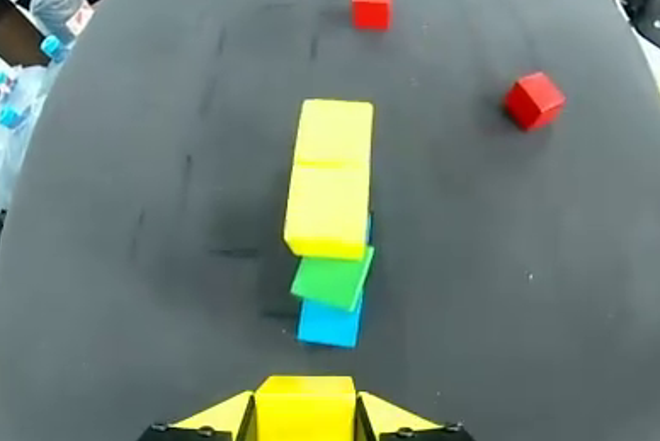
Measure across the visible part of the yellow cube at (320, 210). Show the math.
Actual span ≈ 3.0 cm
Opposite edges: (287, 208), (367, 214)
Span in pixels = √((367 - 287)² + (214 - 208)²) = 80 px
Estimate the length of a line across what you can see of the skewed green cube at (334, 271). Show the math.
Actual span ≈ 2.9 cm
Opposite edges: (301, 262), (365, 280)
Span in pixels = √((365 - 301)² + (280 - 262)²) = 66 px
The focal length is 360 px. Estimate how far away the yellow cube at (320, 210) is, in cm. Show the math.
Distance from the camera = focal length · actual span / span in pixels = 360 · 3.0 / 80 = 13.5 cm
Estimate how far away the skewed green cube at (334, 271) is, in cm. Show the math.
Distance from the camera = focal length · actual span / span in pixels = 360 · 2.9 / 66 = 15.8 cm
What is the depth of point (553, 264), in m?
0.200
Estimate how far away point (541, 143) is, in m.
0.217
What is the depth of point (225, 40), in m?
0.271
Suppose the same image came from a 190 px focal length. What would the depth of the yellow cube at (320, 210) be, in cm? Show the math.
Distance from the camera = focal length · actual span / span in pixels = 190 · 3.0 / 80 = 7.1 cm
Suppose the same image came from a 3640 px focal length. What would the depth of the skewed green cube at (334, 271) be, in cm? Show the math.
Distance from the camera = focal length · actual span / span in pixels = 3640 · 2.9 / 66 = 159.9 cm
